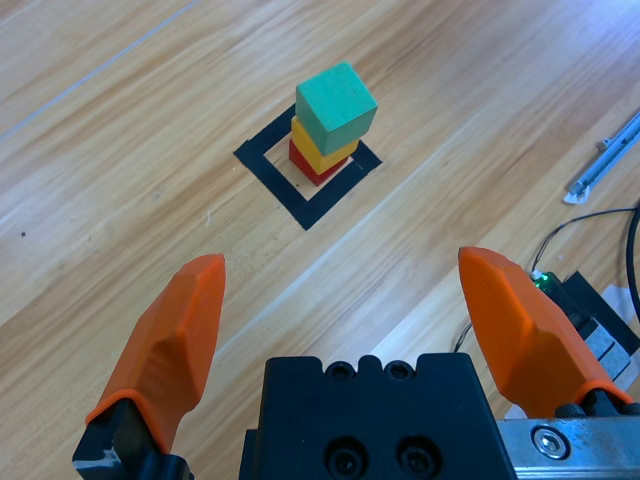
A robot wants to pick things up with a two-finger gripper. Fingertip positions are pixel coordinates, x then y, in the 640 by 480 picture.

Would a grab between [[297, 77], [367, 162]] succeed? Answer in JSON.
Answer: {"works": true}

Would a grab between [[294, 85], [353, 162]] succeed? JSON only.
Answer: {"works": true}

